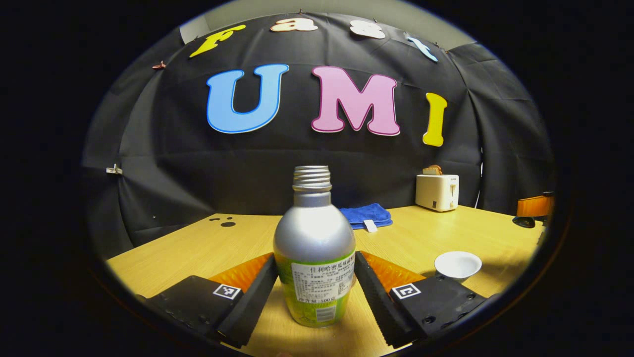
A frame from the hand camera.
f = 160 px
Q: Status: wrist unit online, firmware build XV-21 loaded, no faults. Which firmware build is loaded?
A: Build XV-21
Q: camera to the tabletop at x=198, y=248 distance pls
A: 26.2 centimeters
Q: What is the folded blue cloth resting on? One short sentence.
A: The blue cloth is on the wooden table.
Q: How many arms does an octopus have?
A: Eight arms
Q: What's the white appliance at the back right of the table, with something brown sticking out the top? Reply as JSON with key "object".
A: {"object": "toaster"}
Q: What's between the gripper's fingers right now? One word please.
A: Bottle
